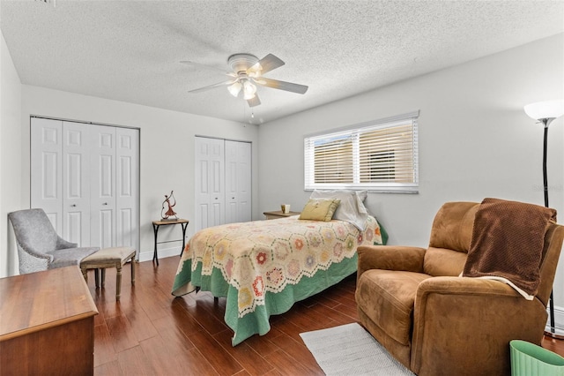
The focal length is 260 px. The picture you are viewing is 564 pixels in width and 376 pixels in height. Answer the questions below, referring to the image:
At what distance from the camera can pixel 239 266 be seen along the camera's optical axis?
6.63 feet

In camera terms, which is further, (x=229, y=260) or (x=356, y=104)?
(x=356, y=104)

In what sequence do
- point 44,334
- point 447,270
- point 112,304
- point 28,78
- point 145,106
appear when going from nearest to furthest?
1. point 44,334
2. point 447,270
3. point 112,304
4. point 28,78
5. point 145,106

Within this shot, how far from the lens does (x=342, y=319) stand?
233 centimetres

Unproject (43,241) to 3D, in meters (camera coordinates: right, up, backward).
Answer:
(-2.58, -0.58, -2.78)

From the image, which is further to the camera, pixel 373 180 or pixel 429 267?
pixel 373 180

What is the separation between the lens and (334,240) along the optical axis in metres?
2.85

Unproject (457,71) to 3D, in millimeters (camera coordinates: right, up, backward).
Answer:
(1924, 1278, -2814)

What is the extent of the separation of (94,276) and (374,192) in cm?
387

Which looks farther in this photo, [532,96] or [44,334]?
[532,96]

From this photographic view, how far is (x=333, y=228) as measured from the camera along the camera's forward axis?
293 centimetres

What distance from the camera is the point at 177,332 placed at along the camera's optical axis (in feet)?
6.95

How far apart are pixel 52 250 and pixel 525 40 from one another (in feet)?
17.1

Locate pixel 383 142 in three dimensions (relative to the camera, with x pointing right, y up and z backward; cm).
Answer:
(140, 62, -353)

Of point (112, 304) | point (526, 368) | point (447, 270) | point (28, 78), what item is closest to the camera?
point (526, 368)

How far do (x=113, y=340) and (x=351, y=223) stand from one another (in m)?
2.55

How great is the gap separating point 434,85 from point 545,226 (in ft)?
6.74

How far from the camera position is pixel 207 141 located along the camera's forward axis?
4.96 m

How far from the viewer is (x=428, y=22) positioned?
2.07m

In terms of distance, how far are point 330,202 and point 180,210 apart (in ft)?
9.01

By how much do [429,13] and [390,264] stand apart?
78.4 inches

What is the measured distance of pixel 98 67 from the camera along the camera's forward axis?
282 cm

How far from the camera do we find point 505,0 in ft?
5.99
